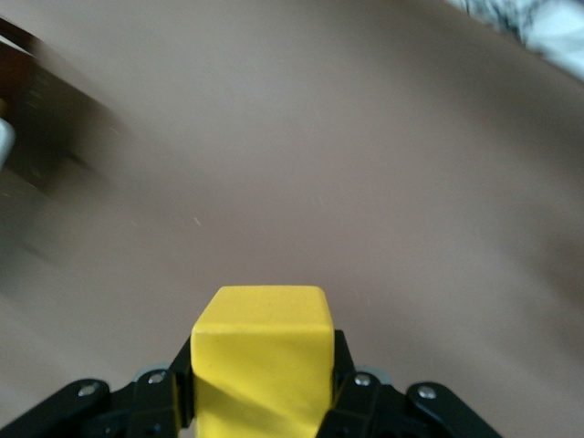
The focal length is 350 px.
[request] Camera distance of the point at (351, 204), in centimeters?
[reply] 52.4 cm
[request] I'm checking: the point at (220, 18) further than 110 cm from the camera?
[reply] No
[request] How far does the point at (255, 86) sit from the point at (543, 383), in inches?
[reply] 24.2 in
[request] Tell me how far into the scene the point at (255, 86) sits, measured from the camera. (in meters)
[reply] 0.523 m
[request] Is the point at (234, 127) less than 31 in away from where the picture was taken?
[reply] Yes
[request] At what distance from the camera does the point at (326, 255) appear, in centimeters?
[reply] 53.4 cm
